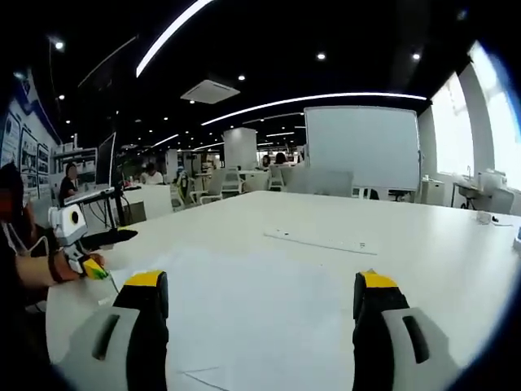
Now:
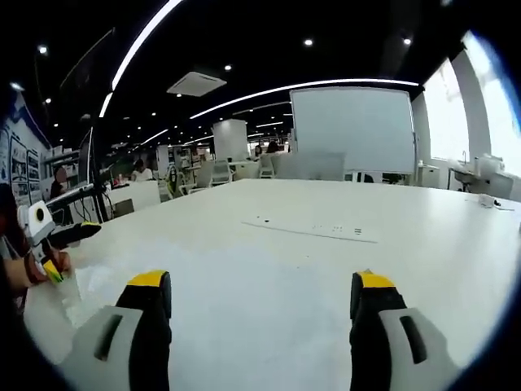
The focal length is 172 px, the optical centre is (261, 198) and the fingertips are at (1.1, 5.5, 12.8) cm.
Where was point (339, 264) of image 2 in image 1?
[344, 273]
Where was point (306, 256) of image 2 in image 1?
[315, 266]
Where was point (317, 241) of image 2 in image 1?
[325, 252]
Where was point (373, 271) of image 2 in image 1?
[376, 271]
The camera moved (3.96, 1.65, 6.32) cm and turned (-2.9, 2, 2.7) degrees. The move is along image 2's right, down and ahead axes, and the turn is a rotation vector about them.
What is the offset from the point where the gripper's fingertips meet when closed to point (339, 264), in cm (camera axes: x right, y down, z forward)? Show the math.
Same point in image 1: (344, 273)
Lens distortion: too large to triangulate
Depth ~ 20.9 cm
Right of the camera ~ 11.0 cm
Down from the camera ~ 9.3 cm
Offset = (right, down, depth) - fingertips = (11.0, 9.3, 20.9) - (1.1, 5.5, 12.8) = (9.9, 3.8, 8.1) cm
Between the fingers? no
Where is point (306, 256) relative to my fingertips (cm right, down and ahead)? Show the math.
Same point in image 1: (315, 266)
Lens distortion: small
With the camera's turn undone = (315, 266) rotated by (2.9, -2, -2.7) degrees = (310, 253)
Shift in x = 310 - 306 = 4 px, too small to triangulate
Depth ~ 24.3 cm
Right of the camera ~ 6.9 cm
Down from the camera ~ 8.8 cm
Offset = (right, down, depth) - fingertips = (6.9, 8.8, 24.3) - (1.1, 5.5, 12.8) = (5.8, 3.3, 11.5) cm
Between the fingers? no
